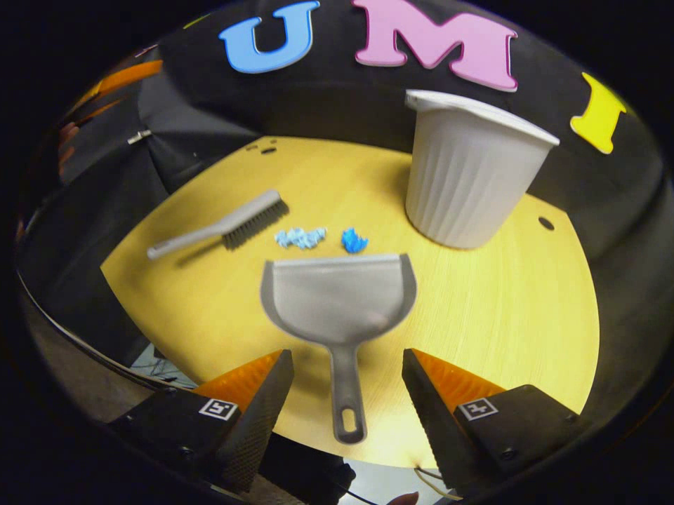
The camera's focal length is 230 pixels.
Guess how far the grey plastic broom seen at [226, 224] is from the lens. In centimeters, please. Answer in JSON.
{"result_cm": 35.3}
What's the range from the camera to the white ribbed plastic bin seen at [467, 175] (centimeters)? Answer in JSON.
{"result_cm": 23.4}
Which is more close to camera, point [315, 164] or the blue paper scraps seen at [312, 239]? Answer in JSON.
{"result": "blue paper scraps seen at [312, 239]"}
